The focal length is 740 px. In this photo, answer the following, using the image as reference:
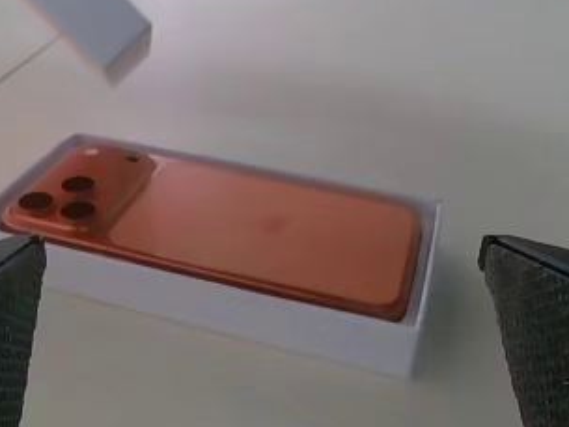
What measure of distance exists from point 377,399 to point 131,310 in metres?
0.096

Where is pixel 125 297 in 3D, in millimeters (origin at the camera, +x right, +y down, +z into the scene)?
(-60, 32, 275)

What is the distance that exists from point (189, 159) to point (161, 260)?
0.269 feet

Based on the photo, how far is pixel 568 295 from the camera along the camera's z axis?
8.6cm

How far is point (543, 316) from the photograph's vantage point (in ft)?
0.300

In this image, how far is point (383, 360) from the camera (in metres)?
0.255

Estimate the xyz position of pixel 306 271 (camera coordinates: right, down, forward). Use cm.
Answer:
(0.8, 2.1, 27.0)

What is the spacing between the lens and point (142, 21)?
28.0 centimetres

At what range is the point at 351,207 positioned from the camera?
31.2cm

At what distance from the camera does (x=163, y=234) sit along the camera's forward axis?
28.3cm

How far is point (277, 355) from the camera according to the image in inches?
10.28

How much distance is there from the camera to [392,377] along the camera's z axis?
255 mm

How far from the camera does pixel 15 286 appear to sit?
87mm

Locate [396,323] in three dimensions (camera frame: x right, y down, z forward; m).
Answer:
(0.037, 0.037, 0.256)
